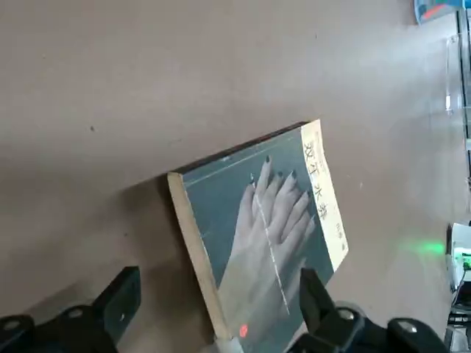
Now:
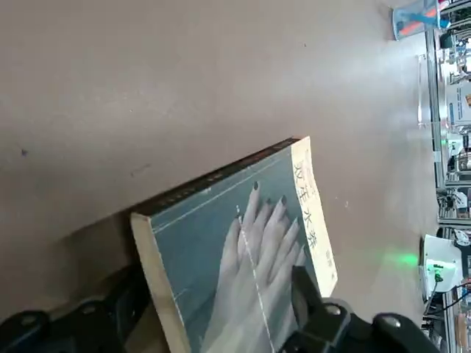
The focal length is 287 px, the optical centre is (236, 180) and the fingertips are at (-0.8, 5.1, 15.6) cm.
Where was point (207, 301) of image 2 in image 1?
[226, 245]
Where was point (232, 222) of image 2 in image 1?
[247, 186]
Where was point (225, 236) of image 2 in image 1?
[241, 197]
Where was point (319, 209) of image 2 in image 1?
[329, 185]
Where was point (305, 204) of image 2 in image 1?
[315, 180]
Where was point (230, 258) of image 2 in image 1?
[246, 215]
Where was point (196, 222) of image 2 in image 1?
[218, 182]
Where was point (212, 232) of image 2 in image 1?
[230, 192]
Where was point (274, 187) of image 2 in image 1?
[285, 163]
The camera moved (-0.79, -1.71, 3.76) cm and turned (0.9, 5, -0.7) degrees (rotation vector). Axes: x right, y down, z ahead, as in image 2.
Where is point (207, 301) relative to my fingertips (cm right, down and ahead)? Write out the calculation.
Same point in image 1: (226, 245)
Lens distortion: small
With the camera's turn undone = (226, 245) rotated by (-0.9, -5, 0.7) degrees = (200, 250)
Disparity in y = 250 - 301 = -51 px
Pixels from centre = 250 - 180 = 70 px
Depth = (focal length * move down - pixels from centre * move ahead) / disparity = (287 * (-1.71) - 70 * 3.76) / (-51) = (-490.77 - 263.2) / (-51) = -753.97 / (-51) = 14.8 cm
Right of the camera = (x - centre x) * depth / focal length = (207 - 236) * 14.8 / 287 = -1.5 cm
Down from the camera = (y - centre y) * depth / focal length = (301 - 180) * 14.8 / 287 = 6.2 cm
Offset = (right, down, depth) - fingertips = (-1.5, 6.2, 14.8) - (-0.8, 5.1, 15.6) = (-0.7, 1.1, -0.8) cm
If I closed now, would that point be between the fingertips? maybe
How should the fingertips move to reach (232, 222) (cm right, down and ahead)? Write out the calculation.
Same point in image 1: (247, 186)
Lens distortion: small
With the camera's turn undone = (247, 186) rotated by (-0.9, -5, 0.7) degrees = (222, 190)
Disparity in y = 190 - 222 = -32 px
Pixels from centre = 190 - 180 = 10 px
Depth = (focal length * move down - pixels from centre * move ahead) / disparity = (287 * (-1.71) - 10 * 3.76) / (-32) = (-490.77 - 37.6) / (-32) = -528.37 / (-32) = 16.5 cm
Right of the camera = (x - centre x) * depth / focal length = (232 - 236) * 16.5 / 287 = -0.2 cm
Down from the camera = (y - centre y) * depth / focal length = (222 - 180) * 16.5 / 287 = 2.4 cm
Offset = (right, down, depth) - fingertips = (-0.2, 2.4, 16.5) - (-0.8, 5.1, 15.6) = (0.6, -2.7, 0.9) cm
If I closed now, would that point be between the fingertips? no
